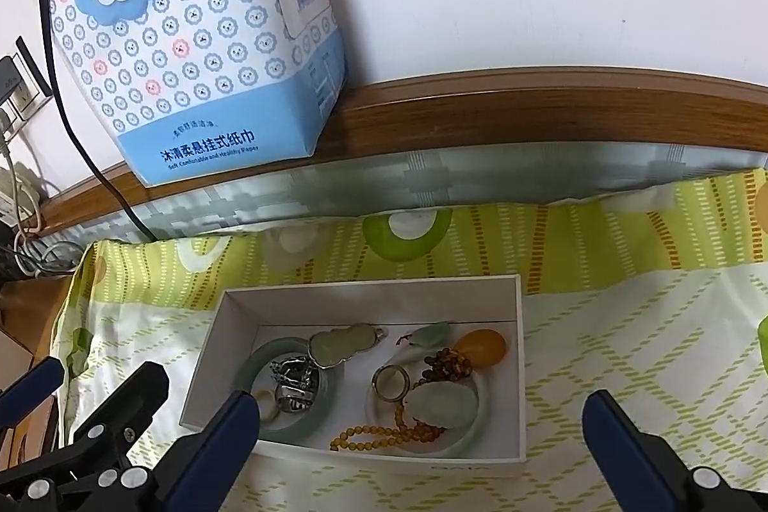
If you convert top-origin pixel y to y-up coordinates using y' = height - y, which has the larger y', the wooden ledge located at (496, 104) or the amber stone located at (482, 347)?
the wooden ledge
Is it true that the part of the white shallow box located at (250, 318) is anywhere but the right half of the image?
yes
